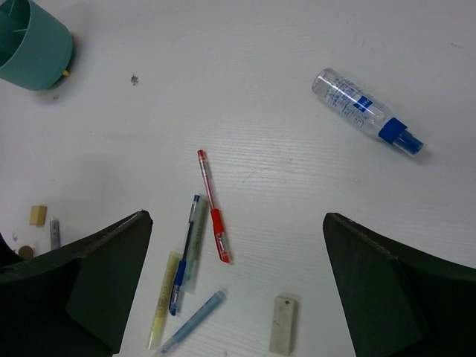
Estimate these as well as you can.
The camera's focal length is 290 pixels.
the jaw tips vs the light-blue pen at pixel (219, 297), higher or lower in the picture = higher
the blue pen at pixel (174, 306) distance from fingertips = 10.1 in
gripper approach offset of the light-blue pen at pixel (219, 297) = 1.4 in
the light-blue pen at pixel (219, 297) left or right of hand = left
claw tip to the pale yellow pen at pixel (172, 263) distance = 9.9 in
